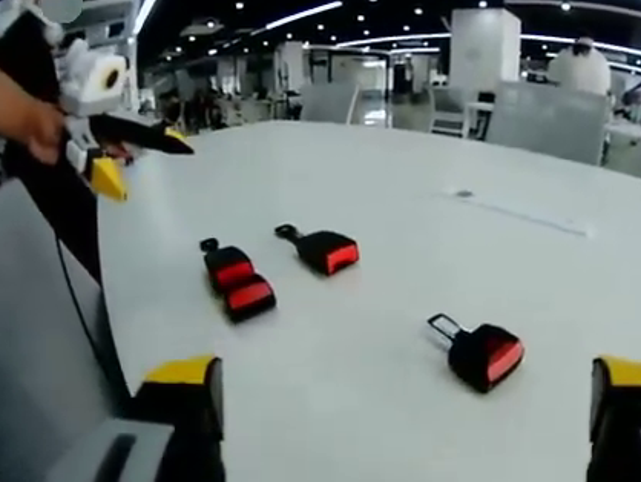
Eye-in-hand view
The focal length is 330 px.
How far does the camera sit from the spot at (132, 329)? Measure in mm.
305
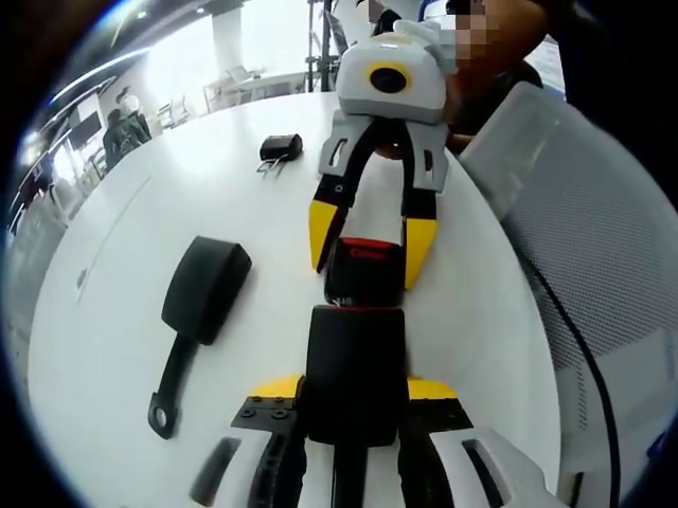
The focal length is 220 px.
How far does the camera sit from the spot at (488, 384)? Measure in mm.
121
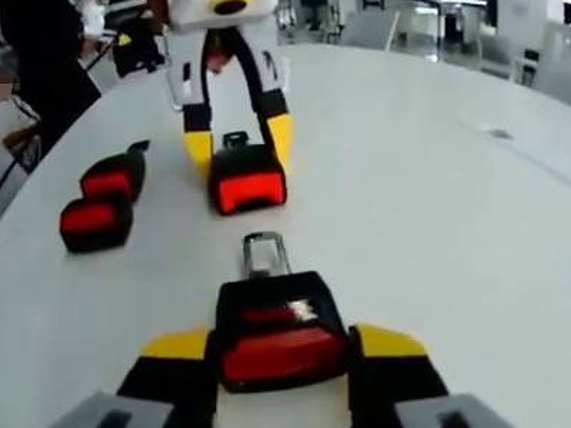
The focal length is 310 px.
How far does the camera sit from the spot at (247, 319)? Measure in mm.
106
